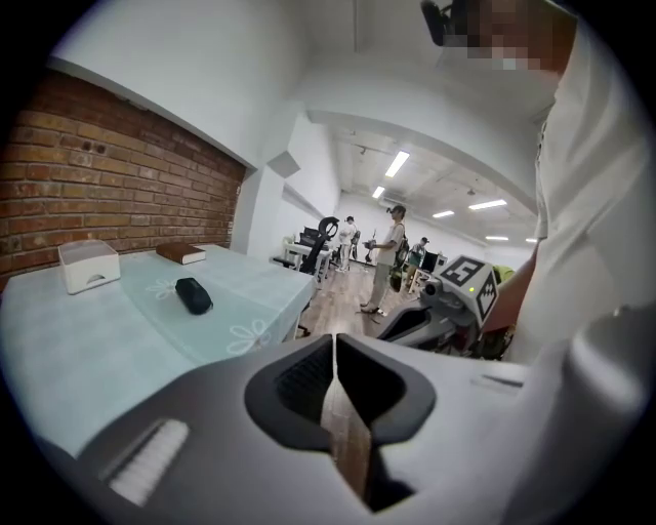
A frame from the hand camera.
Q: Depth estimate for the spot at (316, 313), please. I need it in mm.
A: About 2023 millimeters.
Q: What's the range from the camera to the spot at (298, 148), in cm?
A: About 127.4 centimeters.
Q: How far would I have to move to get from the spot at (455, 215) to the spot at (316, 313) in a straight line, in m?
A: About 5.315 meters.
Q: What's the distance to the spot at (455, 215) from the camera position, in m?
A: About 4.166 meters.
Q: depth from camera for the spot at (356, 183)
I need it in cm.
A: About 472.8 centimeters.
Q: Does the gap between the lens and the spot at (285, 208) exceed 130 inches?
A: No.
